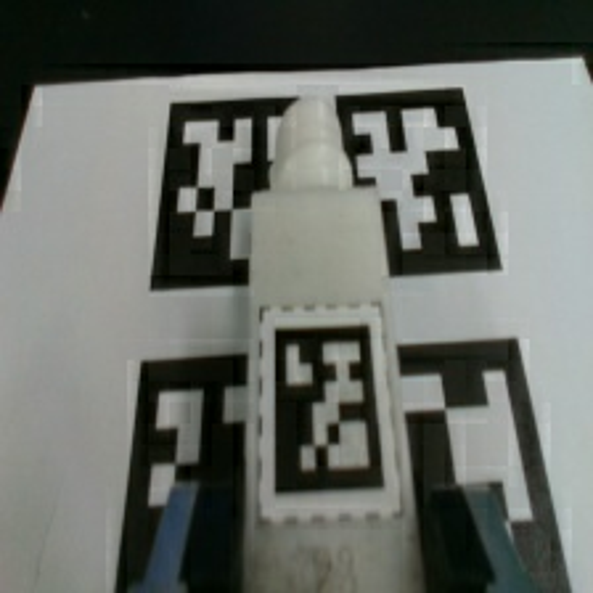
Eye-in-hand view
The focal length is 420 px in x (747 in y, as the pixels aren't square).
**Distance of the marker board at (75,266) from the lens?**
It's roughly 13.2 cm from the lens.

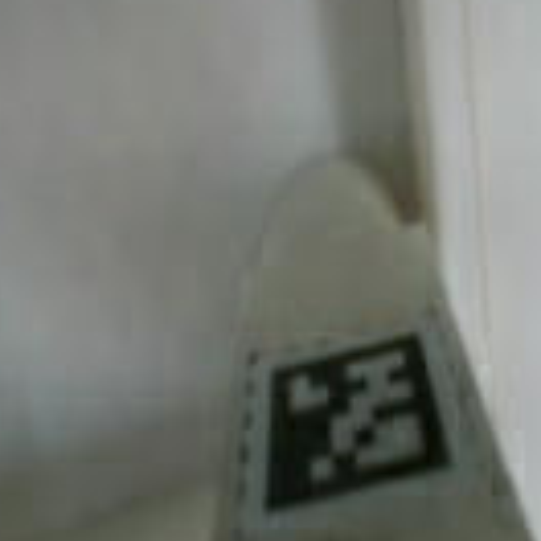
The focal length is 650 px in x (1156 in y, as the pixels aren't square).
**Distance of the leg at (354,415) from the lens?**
It's roughly 7.9 cm from the lens.

